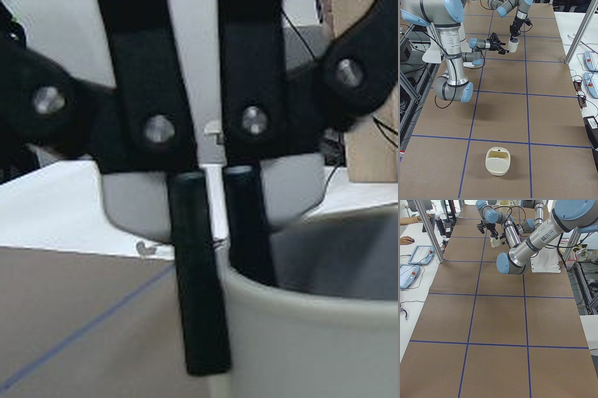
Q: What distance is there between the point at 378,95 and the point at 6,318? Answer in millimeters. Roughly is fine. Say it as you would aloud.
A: seven hundred eleven millimetres
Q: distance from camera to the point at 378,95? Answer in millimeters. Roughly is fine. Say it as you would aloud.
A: one hundred fifty-four millimetres
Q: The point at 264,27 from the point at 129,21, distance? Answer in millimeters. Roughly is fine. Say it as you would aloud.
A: twenty-four millimetres
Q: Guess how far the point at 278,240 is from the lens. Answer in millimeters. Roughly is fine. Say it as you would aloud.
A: one hundred eighty-three millimetres
